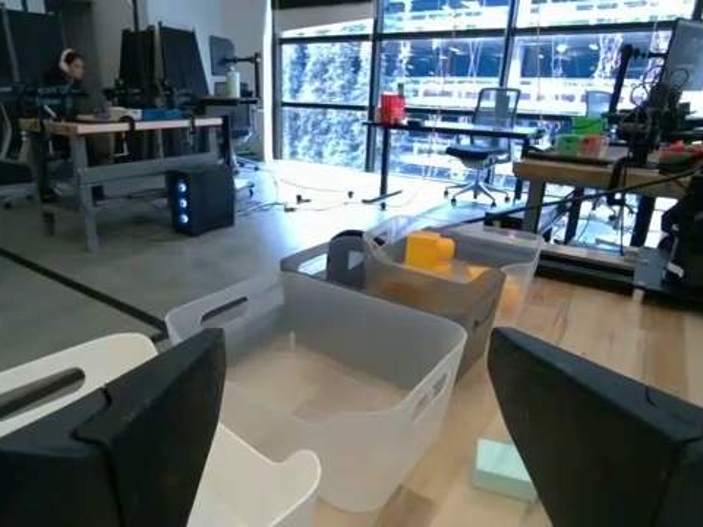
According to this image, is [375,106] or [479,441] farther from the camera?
[375,106]

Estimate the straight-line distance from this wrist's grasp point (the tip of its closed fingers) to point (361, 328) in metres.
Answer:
0.311

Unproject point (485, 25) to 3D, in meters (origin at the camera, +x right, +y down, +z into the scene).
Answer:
(1.213, -2.166, 4.388)

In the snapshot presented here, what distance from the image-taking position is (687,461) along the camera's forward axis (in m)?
0.059

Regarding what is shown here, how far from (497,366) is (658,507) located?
0.143 ft

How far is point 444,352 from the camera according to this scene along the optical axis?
37.2 centimetres

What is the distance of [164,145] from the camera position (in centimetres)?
380.9

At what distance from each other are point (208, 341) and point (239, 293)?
327 mm

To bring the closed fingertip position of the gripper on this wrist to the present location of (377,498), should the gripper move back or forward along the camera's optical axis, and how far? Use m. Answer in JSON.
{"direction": "forward", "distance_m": 0.182}

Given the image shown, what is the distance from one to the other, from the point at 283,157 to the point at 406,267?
532.8 centimetres

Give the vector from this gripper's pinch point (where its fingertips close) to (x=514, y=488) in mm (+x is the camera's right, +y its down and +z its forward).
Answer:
(102, 125, 199)

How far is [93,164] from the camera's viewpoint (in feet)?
11.036

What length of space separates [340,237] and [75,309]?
7.840ft

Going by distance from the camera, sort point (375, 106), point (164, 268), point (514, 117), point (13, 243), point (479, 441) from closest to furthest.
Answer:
point (479, 441)
point (164, 268)
point (13, 243)
point (514, 117)
point (375, 106)

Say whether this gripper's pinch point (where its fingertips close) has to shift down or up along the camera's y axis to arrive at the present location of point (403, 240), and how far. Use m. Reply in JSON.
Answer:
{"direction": "up", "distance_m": 0.052}

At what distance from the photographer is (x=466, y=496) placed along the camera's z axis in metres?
0.310

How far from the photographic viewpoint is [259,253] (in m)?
3.409

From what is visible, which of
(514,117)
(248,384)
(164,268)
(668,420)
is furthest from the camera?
(514,117)

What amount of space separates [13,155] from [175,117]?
145.6cm

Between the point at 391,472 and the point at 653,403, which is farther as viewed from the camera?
the point at 391,472

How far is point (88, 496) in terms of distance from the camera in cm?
5.2

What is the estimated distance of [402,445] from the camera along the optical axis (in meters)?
0.292

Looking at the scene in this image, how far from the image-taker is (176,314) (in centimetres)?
35.3

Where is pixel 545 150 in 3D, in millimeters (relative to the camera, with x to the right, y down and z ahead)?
(815, -479, 2050)

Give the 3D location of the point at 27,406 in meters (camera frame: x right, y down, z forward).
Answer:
(-0.205, 0.090, 0.283)

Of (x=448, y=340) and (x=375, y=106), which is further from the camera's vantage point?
(x=375, y=106)

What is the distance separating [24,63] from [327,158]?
3321 millimetres
